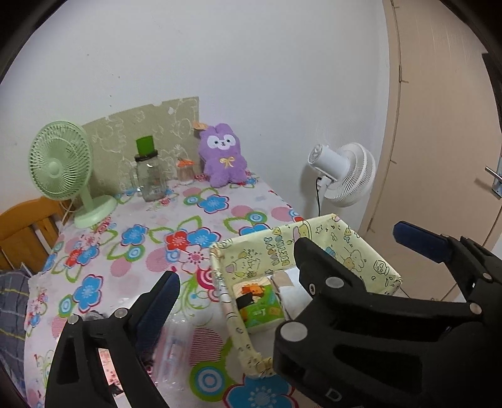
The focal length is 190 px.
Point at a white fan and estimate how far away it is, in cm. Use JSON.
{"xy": [349, 170], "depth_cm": 68.5}
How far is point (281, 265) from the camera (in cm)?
28.8
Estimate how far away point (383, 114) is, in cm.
84.8
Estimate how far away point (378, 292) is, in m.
0.203
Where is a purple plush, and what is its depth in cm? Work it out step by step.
Pixel: (220, 145)
Opposite edges: (204, 160), (240, 150)
Span in pixels = sqrt((240 - 204)**2 + (160 - 150)**2) = 37 px
Real span ~ 11.8 cm
Depth = focal length * real span / span in pixels = 190 * 11.8 / 37 = 60.6 cm
